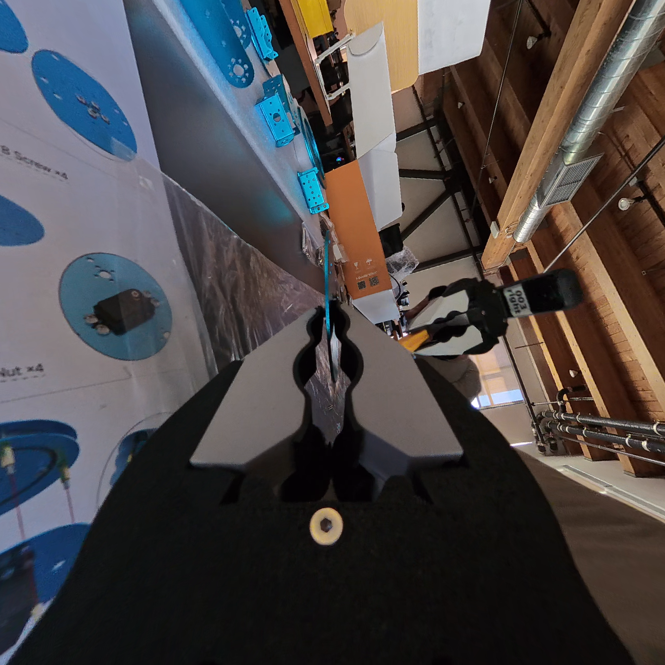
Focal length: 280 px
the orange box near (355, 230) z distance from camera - 55.8 centimeters
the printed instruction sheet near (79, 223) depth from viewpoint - 9.4 centimeters
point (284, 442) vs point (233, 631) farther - Point (284, 442)
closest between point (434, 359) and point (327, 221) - Point (434, 359)
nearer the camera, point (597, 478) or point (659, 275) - Point (659, 275)
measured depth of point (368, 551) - 4.7 centimeters
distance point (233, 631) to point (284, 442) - 3.3 centimeters
